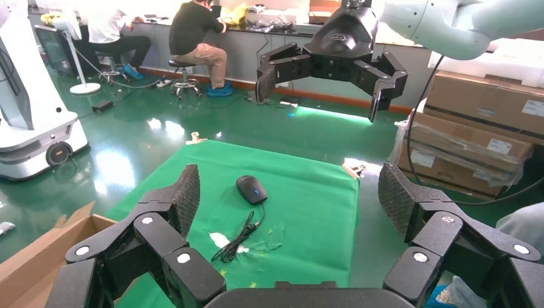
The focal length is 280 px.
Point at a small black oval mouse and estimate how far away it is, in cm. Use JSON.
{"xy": [251, 189], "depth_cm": 74.4}
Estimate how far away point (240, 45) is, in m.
3.39
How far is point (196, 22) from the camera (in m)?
2.90
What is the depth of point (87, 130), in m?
2.62
